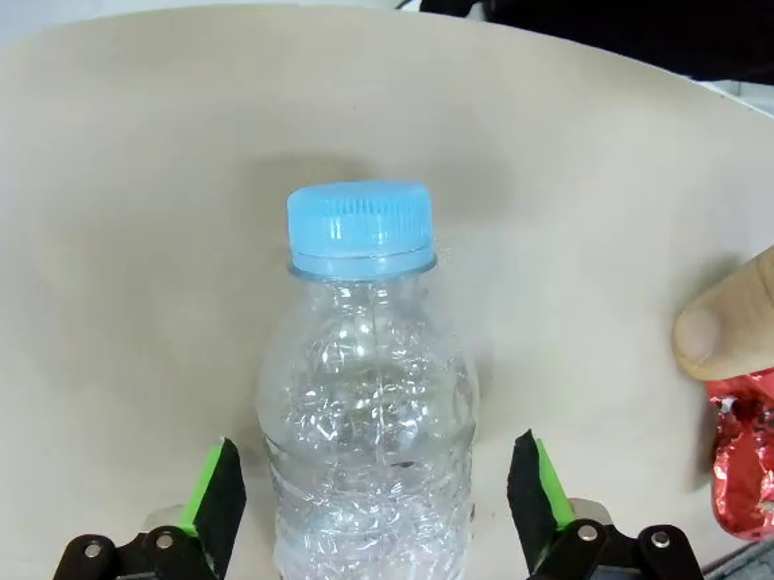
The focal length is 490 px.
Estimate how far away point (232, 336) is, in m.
0.138
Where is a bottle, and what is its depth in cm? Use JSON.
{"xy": [367, 385], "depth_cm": 10.3}
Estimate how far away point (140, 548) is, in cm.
9.3
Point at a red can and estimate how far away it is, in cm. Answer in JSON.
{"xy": [745, 451], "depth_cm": 15.7}
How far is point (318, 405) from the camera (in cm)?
10.6
